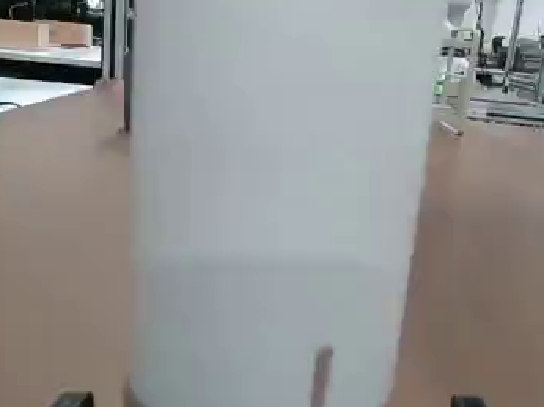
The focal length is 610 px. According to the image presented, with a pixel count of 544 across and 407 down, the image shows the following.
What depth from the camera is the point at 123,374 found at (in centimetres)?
26.5

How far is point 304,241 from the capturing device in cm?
11.5

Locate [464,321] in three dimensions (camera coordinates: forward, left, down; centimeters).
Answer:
(34.0, -10.9, 6.7)

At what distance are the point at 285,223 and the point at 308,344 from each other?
26 millimetres

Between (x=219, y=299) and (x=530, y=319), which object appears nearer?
(x=219, y=299)

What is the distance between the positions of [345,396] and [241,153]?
0.056 m

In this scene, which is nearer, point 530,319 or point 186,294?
point 186,294

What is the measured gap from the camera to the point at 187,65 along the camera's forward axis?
111 millimetres

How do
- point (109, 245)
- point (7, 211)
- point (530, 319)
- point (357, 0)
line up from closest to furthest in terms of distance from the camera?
point (357, 0), point (530, 319), point (109, 245), point (7, 211)

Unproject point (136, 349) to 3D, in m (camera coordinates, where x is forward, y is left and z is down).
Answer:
(0.138, 0.030, 0.033)

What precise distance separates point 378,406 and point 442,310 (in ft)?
0.761

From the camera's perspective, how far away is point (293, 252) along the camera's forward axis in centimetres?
11.5

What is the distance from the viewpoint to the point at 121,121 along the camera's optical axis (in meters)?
0.883

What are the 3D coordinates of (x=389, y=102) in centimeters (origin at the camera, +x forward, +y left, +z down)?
(11.3, -2.2, -1.9)

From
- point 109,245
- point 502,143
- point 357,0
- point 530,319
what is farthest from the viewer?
point 502,143

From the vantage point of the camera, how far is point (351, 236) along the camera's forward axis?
0.117 m

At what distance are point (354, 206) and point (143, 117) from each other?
45mm

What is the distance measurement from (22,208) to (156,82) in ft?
1.294

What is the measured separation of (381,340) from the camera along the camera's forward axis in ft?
0.424

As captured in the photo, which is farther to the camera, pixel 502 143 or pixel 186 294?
pixel 502 143

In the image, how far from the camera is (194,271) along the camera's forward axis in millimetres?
120

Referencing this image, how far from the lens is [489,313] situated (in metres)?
0.352
